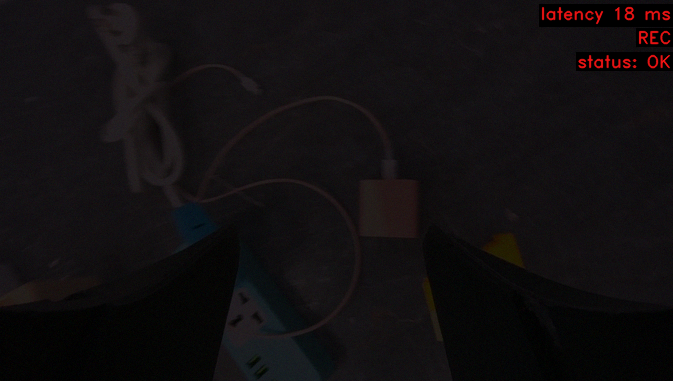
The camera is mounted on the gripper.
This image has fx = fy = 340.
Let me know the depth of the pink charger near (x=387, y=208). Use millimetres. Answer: 249 mm
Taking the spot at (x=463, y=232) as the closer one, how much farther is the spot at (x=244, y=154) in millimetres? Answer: 60 mm
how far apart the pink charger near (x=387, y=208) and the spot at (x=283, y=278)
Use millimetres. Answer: 110 mm
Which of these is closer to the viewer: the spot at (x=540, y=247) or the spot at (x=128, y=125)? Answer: The spot at (x=540, y=247)
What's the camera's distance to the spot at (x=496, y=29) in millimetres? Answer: 266 mm
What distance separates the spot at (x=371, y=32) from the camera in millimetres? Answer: 295 mm
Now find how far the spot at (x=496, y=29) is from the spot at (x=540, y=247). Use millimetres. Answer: 169 mm
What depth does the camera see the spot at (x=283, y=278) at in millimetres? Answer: 290 mm
